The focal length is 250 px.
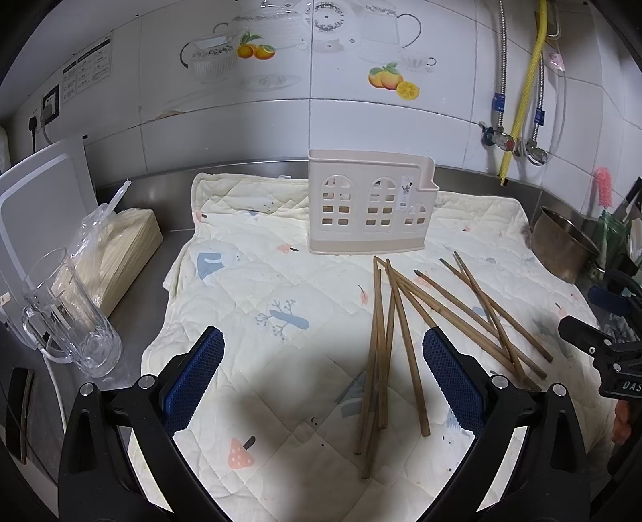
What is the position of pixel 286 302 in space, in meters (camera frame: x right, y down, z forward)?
(-0.043, 0.049, 0.285)

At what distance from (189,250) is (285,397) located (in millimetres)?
256

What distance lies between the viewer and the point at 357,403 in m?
0.187

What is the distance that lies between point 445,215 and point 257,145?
38.9 centimetres

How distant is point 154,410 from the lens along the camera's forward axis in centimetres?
5.0

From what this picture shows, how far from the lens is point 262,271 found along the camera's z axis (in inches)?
12.81

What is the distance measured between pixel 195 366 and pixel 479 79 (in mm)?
606

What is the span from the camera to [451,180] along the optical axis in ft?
1.447

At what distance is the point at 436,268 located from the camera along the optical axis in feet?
1.127

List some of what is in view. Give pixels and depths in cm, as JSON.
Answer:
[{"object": "holder", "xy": [371, 209], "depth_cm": 32.8}, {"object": "steel worktop", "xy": [132, 189], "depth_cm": 36.9}]

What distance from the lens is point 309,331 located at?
0.831ft

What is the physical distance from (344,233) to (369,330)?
0.148 m

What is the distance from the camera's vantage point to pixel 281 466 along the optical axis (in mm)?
137

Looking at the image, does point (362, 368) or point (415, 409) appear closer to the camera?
point (415, 409)

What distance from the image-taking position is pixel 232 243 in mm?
367

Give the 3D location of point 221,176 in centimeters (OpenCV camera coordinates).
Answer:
(-16.8, -13.9, 36.9)

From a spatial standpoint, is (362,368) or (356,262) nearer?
(362,368)

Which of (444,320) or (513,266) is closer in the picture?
(444,320)
